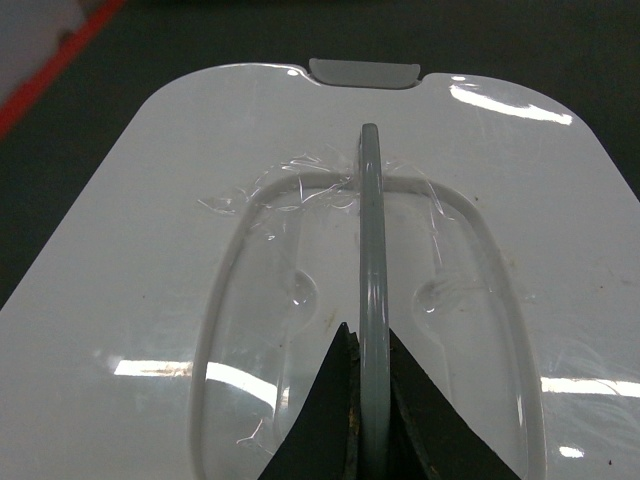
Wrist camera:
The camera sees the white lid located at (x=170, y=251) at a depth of 14.7 centimeters.
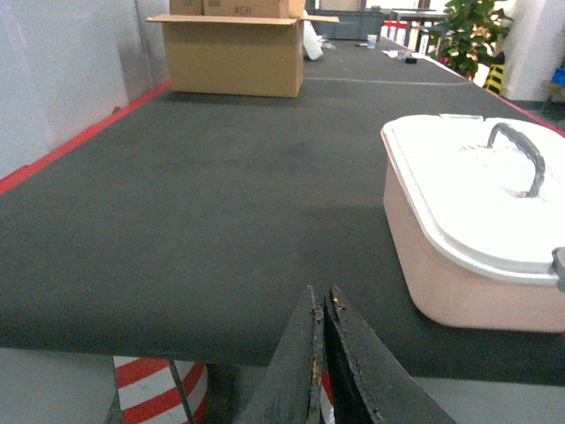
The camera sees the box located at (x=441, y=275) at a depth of 36.5 centimeters.
